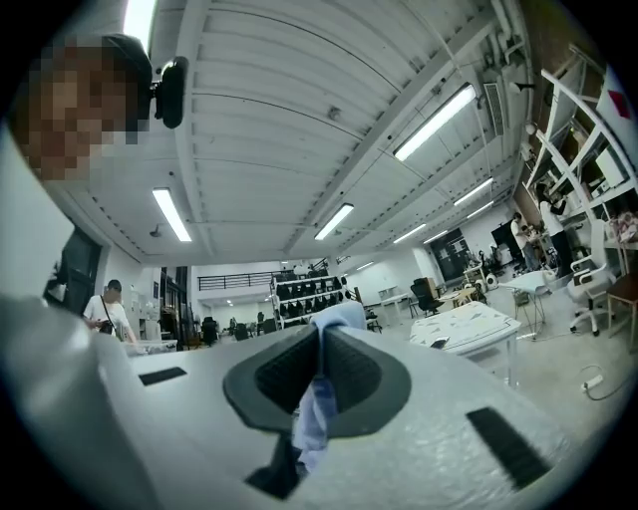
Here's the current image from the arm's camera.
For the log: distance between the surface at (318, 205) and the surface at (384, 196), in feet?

~4.8 ft

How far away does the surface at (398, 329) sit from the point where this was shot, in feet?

~11.4 ft

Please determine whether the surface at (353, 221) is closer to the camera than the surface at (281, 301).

no

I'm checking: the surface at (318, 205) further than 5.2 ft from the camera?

yes

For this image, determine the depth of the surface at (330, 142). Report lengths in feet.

~5.3 ft

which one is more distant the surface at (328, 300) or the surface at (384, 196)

the surface at (328, 300)

